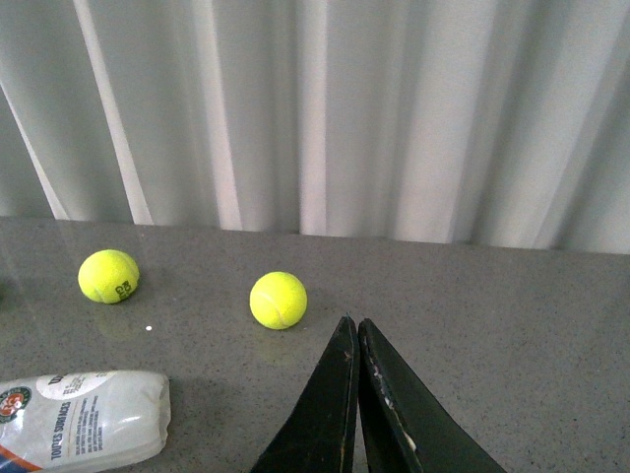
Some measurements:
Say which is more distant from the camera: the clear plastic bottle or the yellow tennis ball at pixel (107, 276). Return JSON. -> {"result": "yellow tennis ball"}
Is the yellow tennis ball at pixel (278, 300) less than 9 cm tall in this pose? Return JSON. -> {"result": true}
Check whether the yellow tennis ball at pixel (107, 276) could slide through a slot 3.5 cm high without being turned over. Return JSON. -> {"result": false}
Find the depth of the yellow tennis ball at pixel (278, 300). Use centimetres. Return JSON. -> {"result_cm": 44.5}
